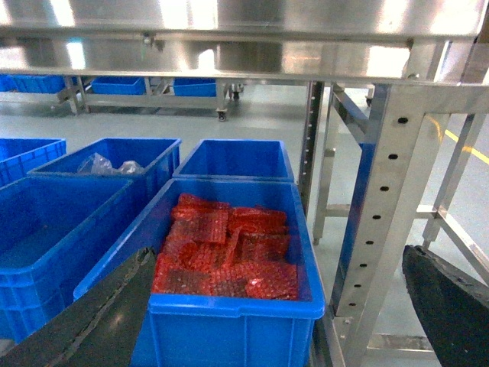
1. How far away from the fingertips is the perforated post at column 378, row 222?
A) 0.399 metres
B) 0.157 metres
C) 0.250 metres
A
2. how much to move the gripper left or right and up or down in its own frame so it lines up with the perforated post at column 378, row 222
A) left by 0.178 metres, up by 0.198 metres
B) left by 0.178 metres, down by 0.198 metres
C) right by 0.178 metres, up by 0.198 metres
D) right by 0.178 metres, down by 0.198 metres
D
